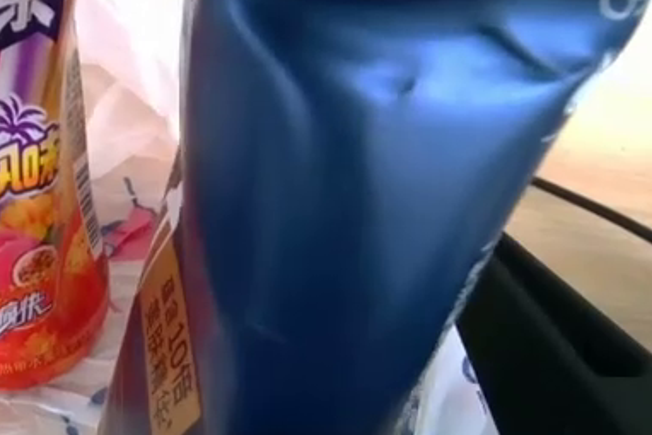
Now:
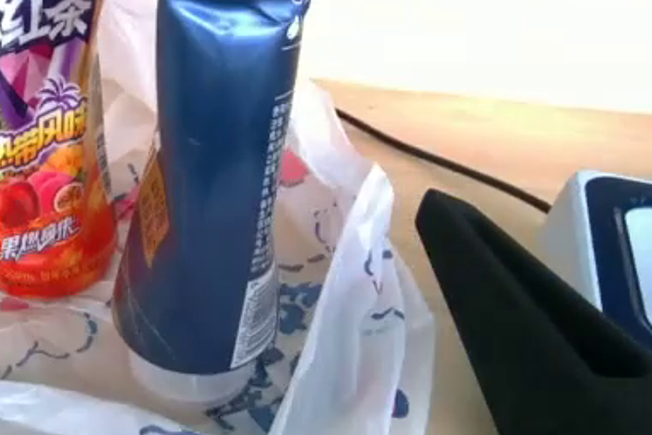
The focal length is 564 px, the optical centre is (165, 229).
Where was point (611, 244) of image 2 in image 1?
out of view
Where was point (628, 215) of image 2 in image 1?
out of view
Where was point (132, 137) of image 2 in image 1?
[130, 142]
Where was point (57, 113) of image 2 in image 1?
[11, 150]
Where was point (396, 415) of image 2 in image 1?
out of view
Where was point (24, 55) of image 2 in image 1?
out of view
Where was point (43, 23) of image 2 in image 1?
out of view
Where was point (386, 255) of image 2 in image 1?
hidden
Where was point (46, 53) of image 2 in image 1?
out of view
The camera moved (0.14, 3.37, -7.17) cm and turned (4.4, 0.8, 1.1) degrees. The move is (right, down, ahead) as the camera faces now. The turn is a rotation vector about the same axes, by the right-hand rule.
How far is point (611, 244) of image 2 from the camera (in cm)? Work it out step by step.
In image 1: out of view, so can't triangulate
Depth ≈ 18.2 cm
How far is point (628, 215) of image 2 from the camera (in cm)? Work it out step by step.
In image 1: out of view, so can't triangulate
Depth ≈ 19.3 cm
